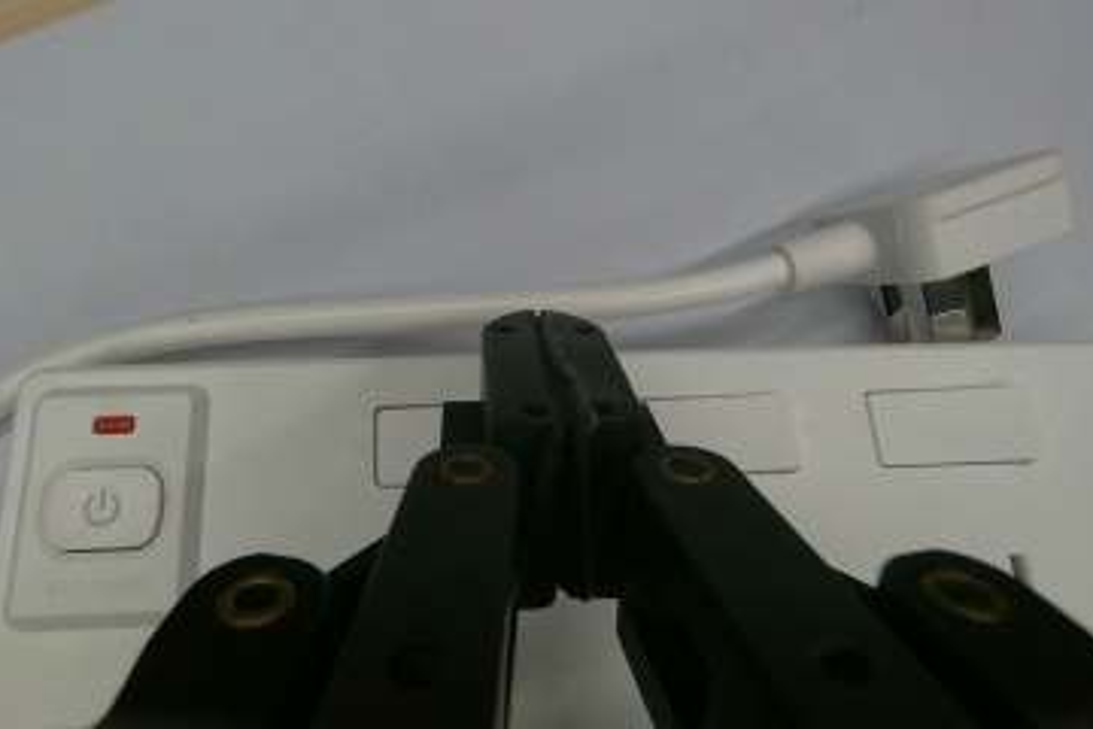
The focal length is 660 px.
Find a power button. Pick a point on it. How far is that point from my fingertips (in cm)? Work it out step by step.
Where the fingertips would meet: pixel (551, 402), depth ≈ 11.2 cm
Power button: pixel (104, 499), depth ≈ 10.6 cm
Ahead = object depth − fingertip depth = 10.6 − 11.2 = -0.6 cm
Right of the fingertips ≈ -7.3 cm
Down from the fingertips ≈ 1.5 cm
Distance = √(ahead² + right² + down²) = √((-0.6)² + (-7.3)² + 1.5²) = 7.5 cm
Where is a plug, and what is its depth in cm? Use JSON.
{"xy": [963, 220], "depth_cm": 11.9}
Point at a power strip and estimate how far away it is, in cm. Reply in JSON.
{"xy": [948, 448], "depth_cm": 11.6}
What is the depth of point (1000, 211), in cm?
12.0
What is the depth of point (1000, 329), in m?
0.141
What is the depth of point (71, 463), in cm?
10.8
